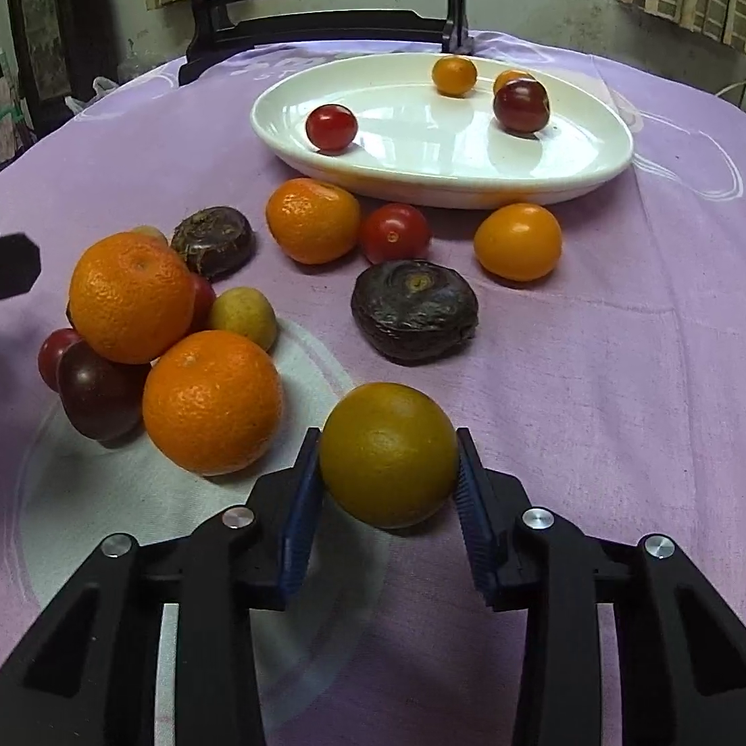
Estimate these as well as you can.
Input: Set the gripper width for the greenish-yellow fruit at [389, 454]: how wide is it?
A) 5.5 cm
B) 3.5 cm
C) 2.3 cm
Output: B) 3.5 cm
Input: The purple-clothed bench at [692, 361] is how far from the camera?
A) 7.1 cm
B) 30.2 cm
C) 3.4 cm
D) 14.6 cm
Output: D) 14.6 cm
